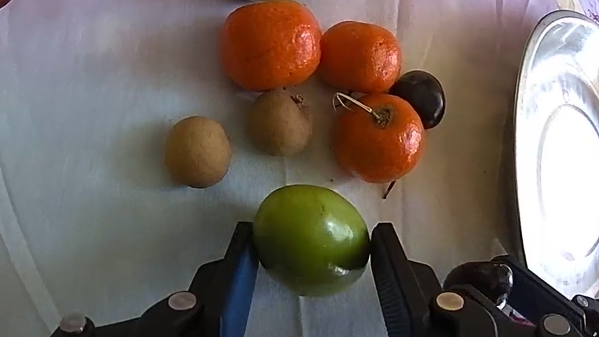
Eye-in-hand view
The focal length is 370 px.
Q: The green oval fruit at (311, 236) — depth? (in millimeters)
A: 103
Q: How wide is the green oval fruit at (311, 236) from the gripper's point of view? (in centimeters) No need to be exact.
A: 4
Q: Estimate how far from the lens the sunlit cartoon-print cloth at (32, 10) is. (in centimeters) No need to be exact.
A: 12
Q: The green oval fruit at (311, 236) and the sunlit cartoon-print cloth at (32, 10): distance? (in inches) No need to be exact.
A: 6
